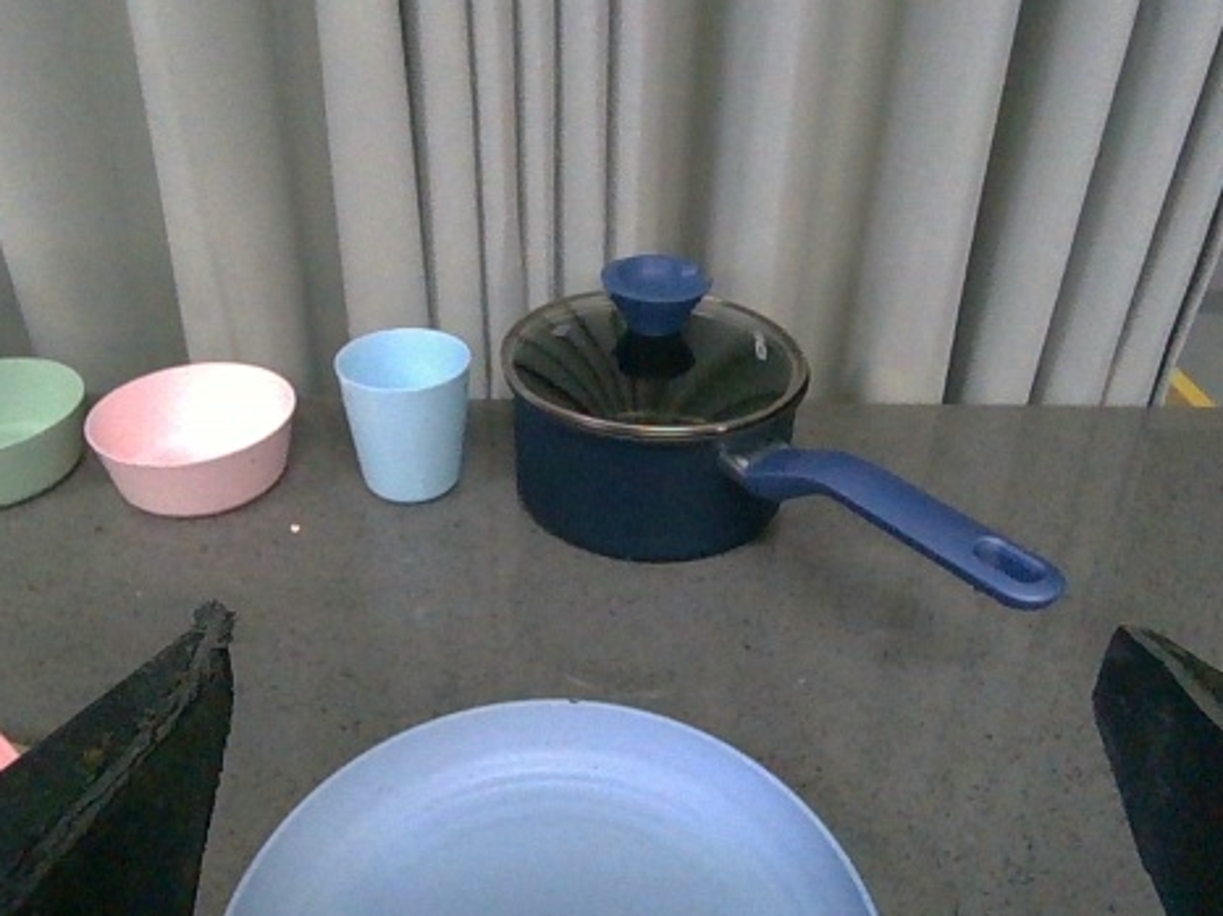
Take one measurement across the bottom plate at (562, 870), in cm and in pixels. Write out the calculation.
Actual size ≈ 21.0 cm
Edge pixels: (250, 870), (854, 870)
Apparent size = 854 − 250 = 604 px
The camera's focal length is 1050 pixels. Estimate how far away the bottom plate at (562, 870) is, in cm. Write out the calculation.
Depth = focal length × actual size ÷ apparent size = 1050 × 21.0 ÷ 604 = 36.5 cm
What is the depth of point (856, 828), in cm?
42.3
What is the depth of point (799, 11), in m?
0.60
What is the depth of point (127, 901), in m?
0.08
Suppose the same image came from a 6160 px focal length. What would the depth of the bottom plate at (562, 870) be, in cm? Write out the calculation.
Depth = focal length × actual size ÷ apparent size = 6160 × 21.0 ÷ 604 = 214.2 cm
